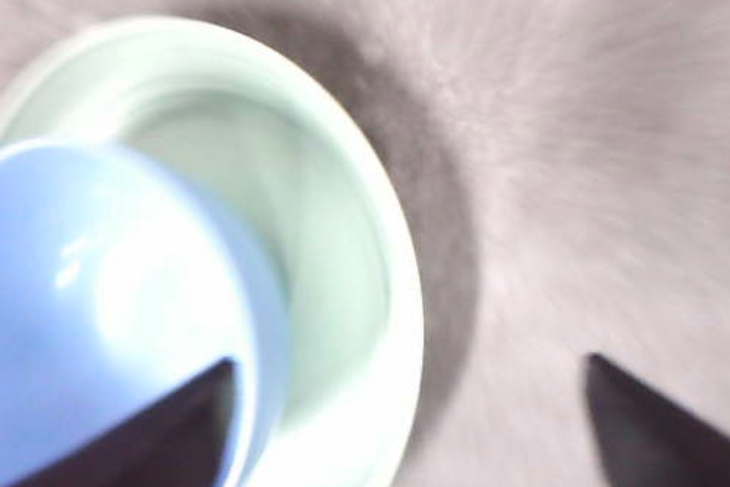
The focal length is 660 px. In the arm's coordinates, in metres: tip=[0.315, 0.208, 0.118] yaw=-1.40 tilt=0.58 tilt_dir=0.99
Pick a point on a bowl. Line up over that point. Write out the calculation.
Bowl: pixel (62, 307)
Going straight down, the gripper lands at: (535, 319)
Error right in the picture ≈ -0.169 m
Error up in the picture ≈ -0.004 m
Picture right, in the arm's axes = (cos(yaw), sin(yaw)) = (cos(-1.40), sin(-1.40)) = (0.170, -0.985)
Picture up, in the arm's axes = (-sin(yaw), cos(yaw)) = (0.985, 0.170)
Move = error right × picture right + error up × picture up = -0.169 × (0.170, -0.985) + (-0.004) × (0.985, 0.170) = (-0.033, 0.166) m
Goal = tip + move = (0.315, 0.208) + (-0.033, 0.166) = (0.282, 0.374) m
Length of the move = √((-0.033)² + 0.166²) = 0.169 m
Lined up to begin with (within 0.02 m)? 0.169 ≥ 0.02, so no
